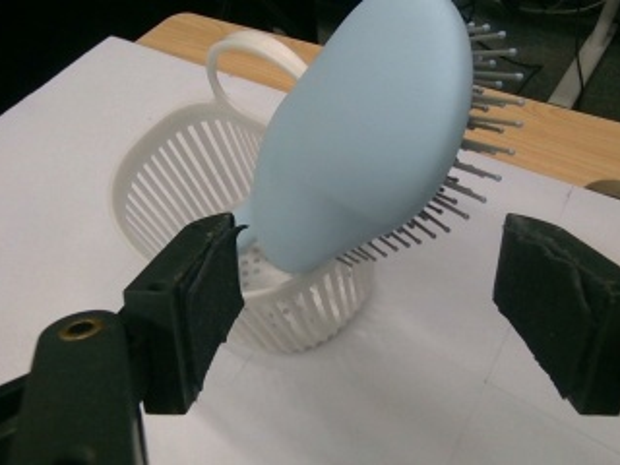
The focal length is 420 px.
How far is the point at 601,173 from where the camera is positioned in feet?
0.982

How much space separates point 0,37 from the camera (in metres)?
0.863

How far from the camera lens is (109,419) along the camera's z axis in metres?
0.051

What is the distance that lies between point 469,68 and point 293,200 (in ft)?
0.227

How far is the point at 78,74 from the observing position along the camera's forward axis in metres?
0.473

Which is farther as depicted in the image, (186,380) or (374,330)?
(374,330)

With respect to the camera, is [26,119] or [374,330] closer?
[374,330]

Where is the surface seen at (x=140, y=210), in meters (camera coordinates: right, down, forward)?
(-0.093, -0.012, 0.236)

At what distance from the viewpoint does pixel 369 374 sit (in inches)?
9.09

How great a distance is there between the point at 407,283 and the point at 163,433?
0.162 m

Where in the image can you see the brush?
(361, 136)

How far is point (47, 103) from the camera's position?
1.479 feet

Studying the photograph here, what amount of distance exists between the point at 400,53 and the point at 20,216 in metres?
0.364

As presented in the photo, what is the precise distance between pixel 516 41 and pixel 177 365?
168.8 centimetres

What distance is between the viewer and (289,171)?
5.66 inches

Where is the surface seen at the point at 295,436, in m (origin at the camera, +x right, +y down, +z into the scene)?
(-0.007, 0.107, 0.221)

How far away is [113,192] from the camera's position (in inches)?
8.42

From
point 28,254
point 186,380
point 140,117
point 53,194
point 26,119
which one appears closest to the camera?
point 186,380
